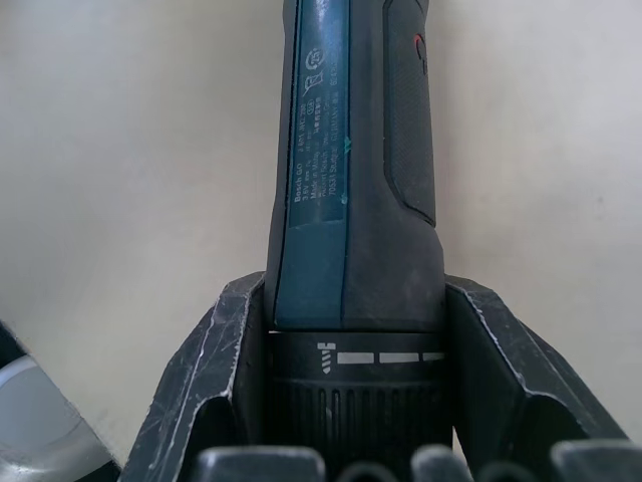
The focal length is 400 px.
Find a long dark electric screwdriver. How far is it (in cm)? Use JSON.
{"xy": [355, 286], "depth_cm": 7.0}
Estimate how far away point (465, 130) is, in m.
0.12
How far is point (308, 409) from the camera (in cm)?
6.8
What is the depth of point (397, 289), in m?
0.07
